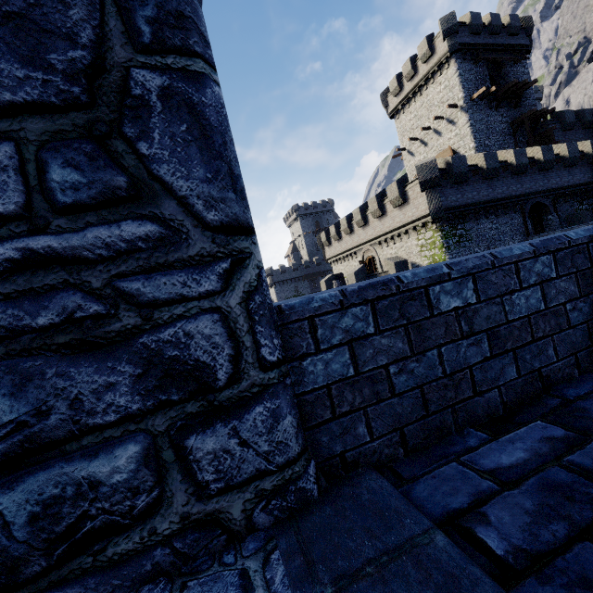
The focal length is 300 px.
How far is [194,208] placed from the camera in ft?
4.38

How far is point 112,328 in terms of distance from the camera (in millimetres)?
1219

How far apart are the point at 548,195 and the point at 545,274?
101 ft

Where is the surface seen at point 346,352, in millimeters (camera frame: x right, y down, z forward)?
(273, 308, 1631)

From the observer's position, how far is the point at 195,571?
122 cm

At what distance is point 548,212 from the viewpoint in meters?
24.7

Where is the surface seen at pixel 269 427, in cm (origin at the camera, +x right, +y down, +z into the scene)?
(-13, 61, 138)

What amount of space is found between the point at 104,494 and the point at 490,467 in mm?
1765

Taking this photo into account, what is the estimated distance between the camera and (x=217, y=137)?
140 cm

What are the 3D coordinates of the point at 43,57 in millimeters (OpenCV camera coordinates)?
(-1024, -964, 1198)

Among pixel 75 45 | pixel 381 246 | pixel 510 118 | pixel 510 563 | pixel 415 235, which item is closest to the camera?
pixel 510 563

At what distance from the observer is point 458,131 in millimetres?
29984

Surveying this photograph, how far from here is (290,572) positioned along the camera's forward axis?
111 cm

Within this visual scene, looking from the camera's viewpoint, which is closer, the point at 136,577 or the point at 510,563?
the point at 510,563

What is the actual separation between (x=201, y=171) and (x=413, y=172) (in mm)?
41240

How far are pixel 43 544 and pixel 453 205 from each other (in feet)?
80.5

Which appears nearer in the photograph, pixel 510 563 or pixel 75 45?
pixel 510 563

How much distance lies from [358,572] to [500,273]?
6.09 ft

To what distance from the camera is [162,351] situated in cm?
127

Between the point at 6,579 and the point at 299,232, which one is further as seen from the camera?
the point at 299,232

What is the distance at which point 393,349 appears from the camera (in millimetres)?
1716

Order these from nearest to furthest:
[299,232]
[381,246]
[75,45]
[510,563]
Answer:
[510,563] → [75,45] → [381,246] → [299,232]

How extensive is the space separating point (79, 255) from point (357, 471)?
5.53ft
